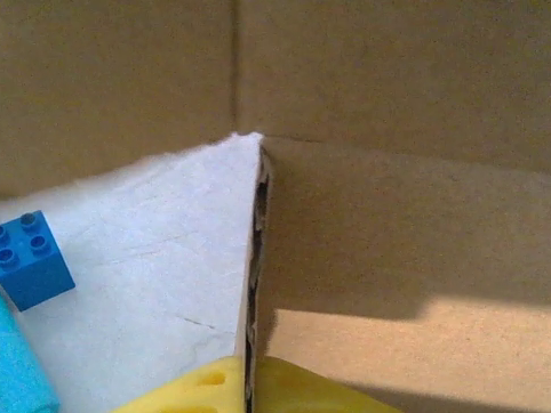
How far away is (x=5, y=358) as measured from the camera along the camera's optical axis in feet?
0.63

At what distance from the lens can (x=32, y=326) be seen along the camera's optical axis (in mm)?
232

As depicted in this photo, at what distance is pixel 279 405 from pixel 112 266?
0.21 meters

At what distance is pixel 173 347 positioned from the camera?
9.34 inches

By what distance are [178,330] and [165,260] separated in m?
0.05

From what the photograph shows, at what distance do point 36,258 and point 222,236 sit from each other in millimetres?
111

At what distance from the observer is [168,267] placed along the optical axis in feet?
0.88

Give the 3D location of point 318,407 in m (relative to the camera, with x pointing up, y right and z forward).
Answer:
(-0.032, 0.007, 0.071)

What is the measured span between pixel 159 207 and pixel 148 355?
0.10m

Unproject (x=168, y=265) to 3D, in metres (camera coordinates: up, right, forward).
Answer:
(-0.036, -0.065, 0.268)

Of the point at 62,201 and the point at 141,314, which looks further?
the point at 62,201

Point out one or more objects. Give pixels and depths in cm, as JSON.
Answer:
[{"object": "small blue studded brick", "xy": [26, 258], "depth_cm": 21.7}]

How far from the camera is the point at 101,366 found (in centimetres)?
22.5

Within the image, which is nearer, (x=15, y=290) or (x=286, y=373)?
(x=286, y=373)

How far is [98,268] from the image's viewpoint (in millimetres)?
260

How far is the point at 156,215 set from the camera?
0.951 feet

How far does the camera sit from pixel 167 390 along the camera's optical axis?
75 mm
